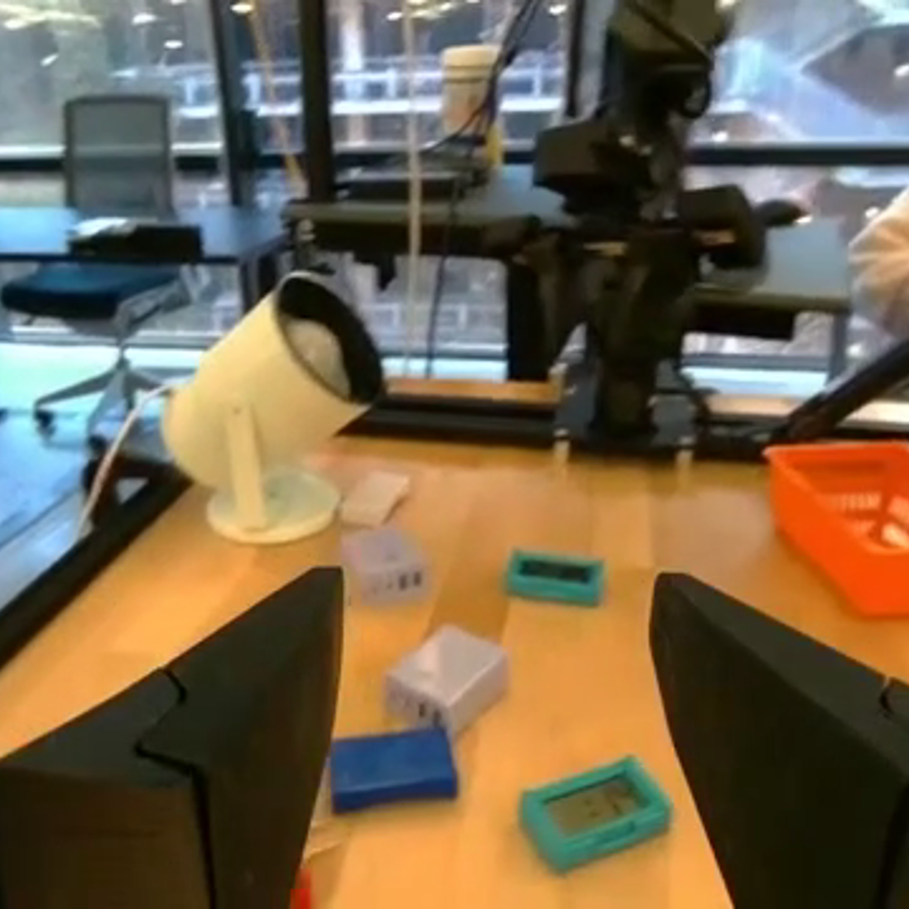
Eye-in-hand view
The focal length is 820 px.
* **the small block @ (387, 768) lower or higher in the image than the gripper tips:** Lower.
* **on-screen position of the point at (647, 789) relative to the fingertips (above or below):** Below.
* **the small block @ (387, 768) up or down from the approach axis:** Down.
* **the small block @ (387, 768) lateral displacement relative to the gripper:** Left by 1.0 in.
